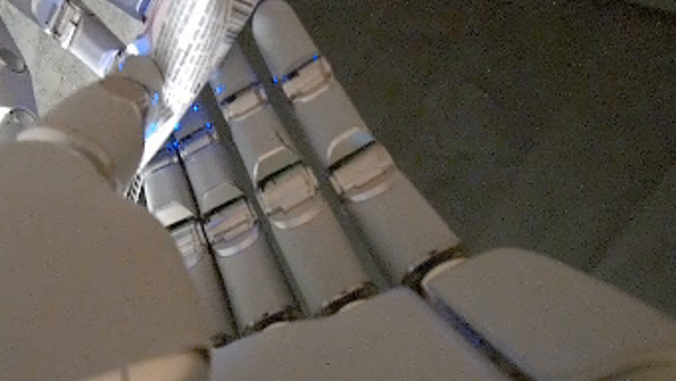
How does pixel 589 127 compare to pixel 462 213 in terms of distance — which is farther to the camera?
pixel 462 213

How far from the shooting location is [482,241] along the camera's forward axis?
0.484 metres

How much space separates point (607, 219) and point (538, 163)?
0.216ft

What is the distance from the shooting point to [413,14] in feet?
1.743

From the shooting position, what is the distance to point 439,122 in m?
0.513

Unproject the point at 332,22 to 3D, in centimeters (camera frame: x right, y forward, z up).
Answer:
(-1.4, 59.1, 19.4)

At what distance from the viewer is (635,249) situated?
1.393ft

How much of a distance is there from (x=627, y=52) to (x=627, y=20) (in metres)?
0.023

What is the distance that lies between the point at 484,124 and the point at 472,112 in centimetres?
1.7

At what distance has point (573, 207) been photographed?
447 mm

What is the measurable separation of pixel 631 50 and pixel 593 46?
25 mm

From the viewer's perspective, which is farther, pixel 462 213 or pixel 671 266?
pixel 462 213

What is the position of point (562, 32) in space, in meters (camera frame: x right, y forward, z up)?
(0.182, 0.458, 0.122)

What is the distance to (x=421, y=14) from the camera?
0.527m

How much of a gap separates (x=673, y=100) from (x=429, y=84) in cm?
18.7

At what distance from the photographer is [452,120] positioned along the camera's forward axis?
505 mm

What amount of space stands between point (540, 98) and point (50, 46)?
0.681 meters

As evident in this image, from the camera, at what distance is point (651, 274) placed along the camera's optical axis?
0.419 metres

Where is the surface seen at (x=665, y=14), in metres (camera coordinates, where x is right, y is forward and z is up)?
(0.234, 0.423, 0.119)

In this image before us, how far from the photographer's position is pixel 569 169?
0.450m
